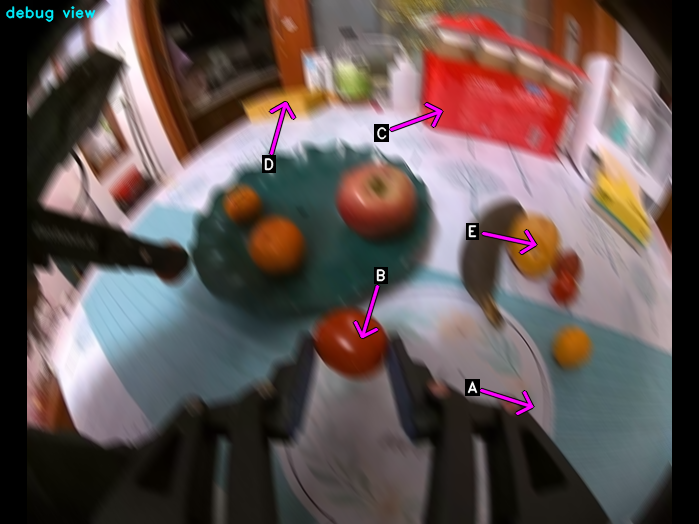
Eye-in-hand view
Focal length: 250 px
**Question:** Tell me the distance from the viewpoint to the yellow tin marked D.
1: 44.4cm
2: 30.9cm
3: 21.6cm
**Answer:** 1: 44.4cm

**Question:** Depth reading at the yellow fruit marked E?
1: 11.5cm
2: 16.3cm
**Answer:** 2: 16.3cm

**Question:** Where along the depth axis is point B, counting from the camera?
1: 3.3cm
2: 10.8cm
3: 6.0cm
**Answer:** 2: 10.8cm

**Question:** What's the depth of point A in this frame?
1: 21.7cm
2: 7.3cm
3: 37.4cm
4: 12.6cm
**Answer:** 4: 12.6cm

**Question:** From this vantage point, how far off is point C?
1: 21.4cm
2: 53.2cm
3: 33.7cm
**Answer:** 3: 33.7cm

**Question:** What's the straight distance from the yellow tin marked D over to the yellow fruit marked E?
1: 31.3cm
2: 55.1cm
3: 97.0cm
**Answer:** 2: 55.1cm

